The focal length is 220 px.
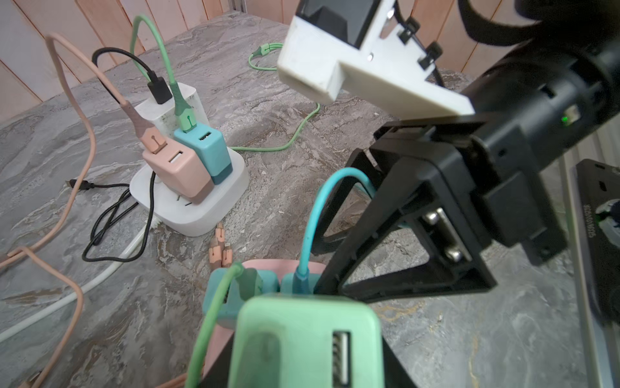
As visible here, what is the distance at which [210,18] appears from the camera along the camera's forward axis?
56.1 centimetres

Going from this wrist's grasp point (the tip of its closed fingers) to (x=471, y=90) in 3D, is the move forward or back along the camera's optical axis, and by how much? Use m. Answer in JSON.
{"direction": "forward", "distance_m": 0.018}

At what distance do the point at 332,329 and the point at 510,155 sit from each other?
83 mm

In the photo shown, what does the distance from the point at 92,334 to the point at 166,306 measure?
0.187ft

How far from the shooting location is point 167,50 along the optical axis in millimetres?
436

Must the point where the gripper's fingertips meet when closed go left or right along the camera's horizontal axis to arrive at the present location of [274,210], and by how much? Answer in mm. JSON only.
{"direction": "left", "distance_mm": 32}

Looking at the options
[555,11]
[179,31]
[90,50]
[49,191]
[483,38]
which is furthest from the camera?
[179,31]

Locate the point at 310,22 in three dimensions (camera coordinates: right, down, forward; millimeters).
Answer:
(2, -68, 89)

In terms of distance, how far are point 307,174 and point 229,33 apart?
41.5 cm

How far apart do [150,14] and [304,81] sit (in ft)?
1.86

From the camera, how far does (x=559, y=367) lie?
171 mm

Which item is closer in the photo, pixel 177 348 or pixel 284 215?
pixel 177 348

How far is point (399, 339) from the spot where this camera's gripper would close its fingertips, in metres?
0.13

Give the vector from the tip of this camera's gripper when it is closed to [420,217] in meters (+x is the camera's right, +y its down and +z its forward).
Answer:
(0.052, -0.043, 0.001)

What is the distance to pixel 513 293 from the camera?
0.20m

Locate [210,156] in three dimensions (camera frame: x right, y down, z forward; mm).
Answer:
(-84, -35, 193)

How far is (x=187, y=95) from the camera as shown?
20.5 centimetres

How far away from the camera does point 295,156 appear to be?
28.6 centimetres

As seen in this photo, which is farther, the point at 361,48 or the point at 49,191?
the point at 49,191

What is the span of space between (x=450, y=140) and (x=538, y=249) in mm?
56

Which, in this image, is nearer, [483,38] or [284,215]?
[483,38]

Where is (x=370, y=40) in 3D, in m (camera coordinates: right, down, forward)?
(0.028, -0.062, 0.092)

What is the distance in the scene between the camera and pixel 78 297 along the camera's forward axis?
6.65 inches

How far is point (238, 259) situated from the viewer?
0.697 feet

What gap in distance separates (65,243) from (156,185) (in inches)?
4.17

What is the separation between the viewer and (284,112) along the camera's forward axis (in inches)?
13.23

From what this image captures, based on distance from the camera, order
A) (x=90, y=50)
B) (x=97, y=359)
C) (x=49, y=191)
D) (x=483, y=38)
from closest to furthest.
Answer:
(x=483, y=38) < (x=97, y=359) < (x=49, y=191) < (x=90, y=50)
